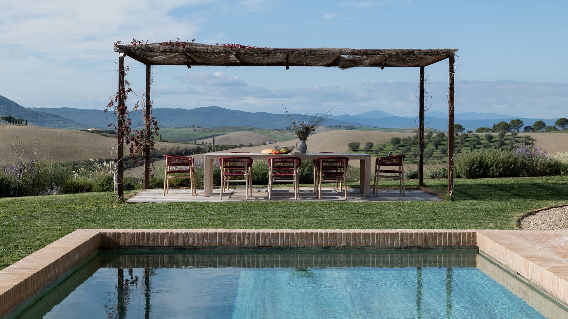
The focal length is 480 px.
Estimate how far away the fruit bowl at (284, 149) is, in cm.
867.2
